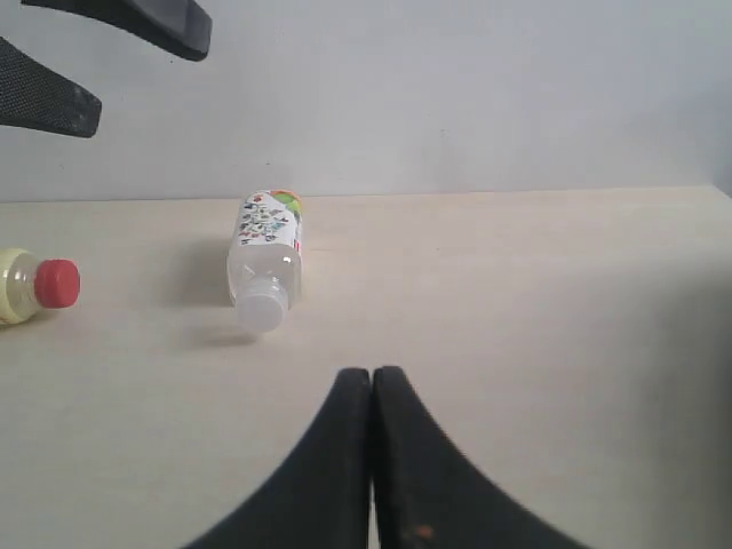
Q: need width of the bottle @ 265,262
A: I'd say 2.3 inches.
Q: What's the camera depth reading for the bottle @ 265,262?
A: Around 17.6 inches.
